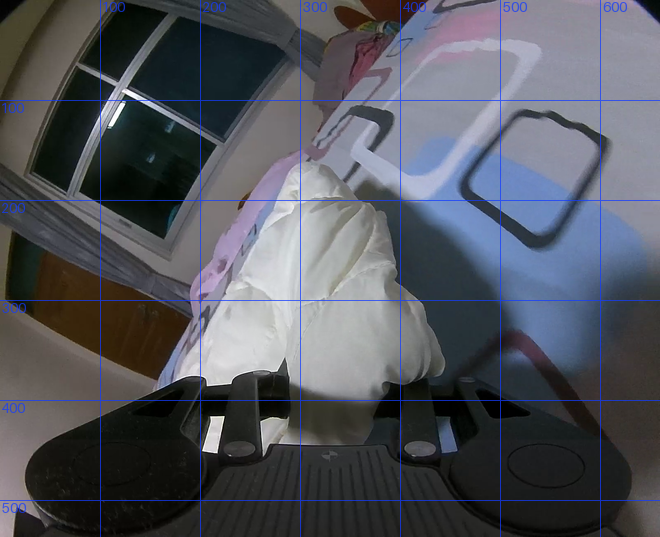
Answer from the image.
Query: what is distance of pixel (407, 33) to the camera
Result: about 20.6in
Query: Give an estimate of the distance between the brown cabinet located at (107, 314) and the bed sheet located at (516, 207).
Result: about 101.4in
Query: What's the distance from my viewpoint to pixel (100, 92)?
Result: about 50.9in
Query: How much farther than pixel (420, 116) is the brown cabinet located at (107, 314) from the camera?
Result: about 62.4in
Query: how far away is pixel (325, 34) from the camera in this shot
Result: about 58.1in
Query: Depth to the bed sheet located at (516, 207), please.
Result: about 7.2in
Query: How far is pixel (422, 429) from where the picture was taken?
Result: about 2.5in
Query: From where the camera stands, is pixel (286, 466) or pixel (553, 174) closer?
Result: pixel (286, 466)
